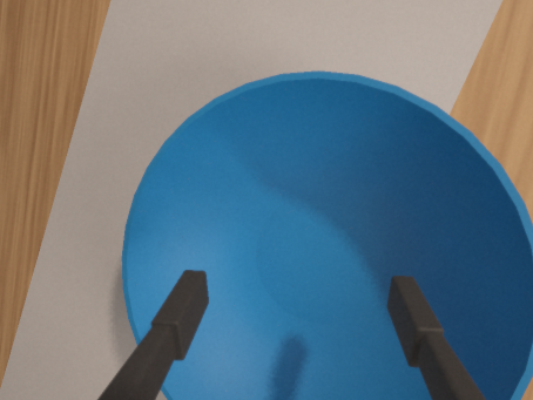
<question>Estimate how far the bowl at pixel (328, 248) sits to the left or right of the gripper tips. Give it in cm. Return JSON. Positive means right.</question>
<answer>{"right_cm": 1.6}</answer>
<question>Estimate how far the spot at pixel (225, 142) sits to the left or right of the gripper tips. Give it in cm. Return JSON. Positive means right.</question>
<answer>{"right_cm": -3.8}</answer>
<question>Estimate how far the spot at pixel (385, 38) sits to the left or right of the gripper tips. Give it in cm. Return JSON. Positive means right.</question>
<answer>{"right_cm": 4.6}</answer>
